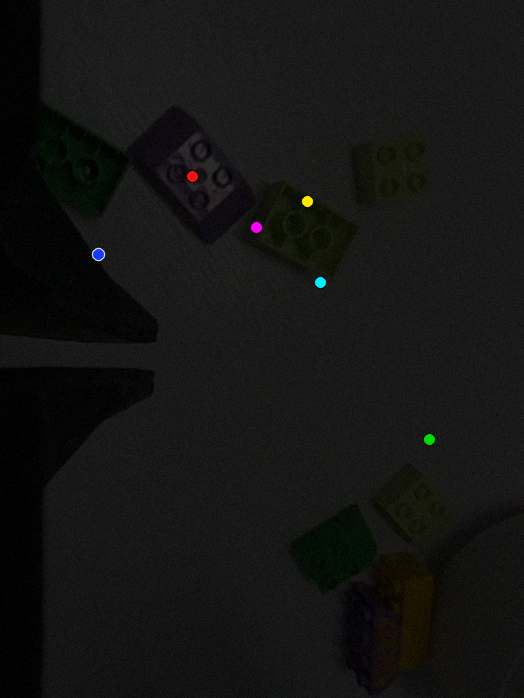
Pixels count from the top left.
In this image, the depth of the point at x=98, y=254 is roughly 12.4in.
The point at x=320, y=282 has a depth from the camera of 14.0in.
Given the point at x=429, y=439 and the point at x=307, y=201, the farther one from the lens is the point at x=429, y=439.
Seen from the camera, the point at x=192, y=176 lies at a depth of 12.0in.
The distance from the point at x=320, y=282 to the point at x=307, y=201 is 2.0in.
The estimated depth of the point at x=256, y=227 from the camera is 12.8in.
